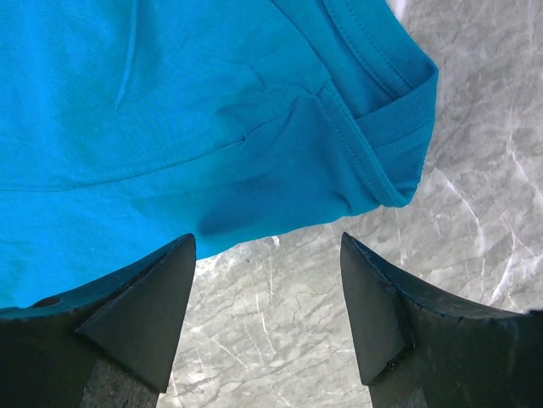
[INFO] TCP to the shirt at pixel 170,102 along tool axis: 0.048 metres.
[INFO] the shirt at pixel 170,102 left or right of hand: Left.
